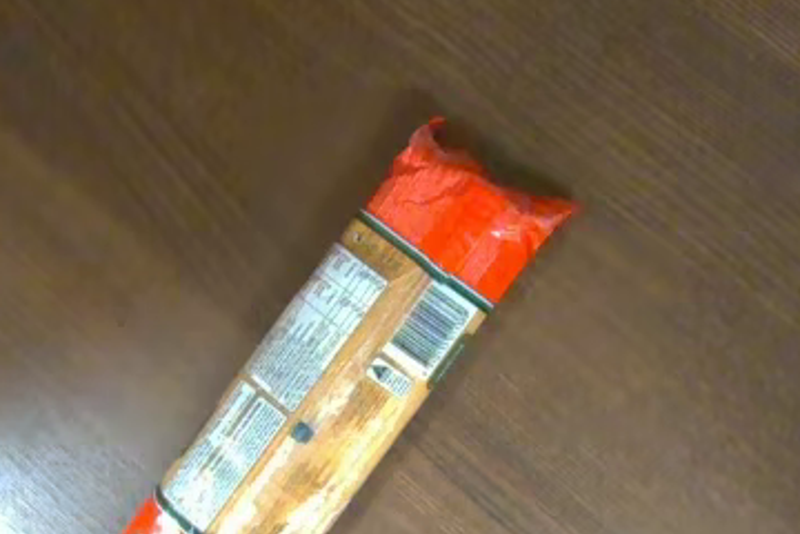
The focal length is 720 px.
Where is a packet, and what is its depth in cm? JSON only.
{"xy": [338, 392], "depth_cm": 35.7}
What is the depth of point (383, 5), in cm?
38.8
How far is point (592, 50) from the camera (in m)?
0.371
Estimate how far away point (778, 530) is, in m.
0.354
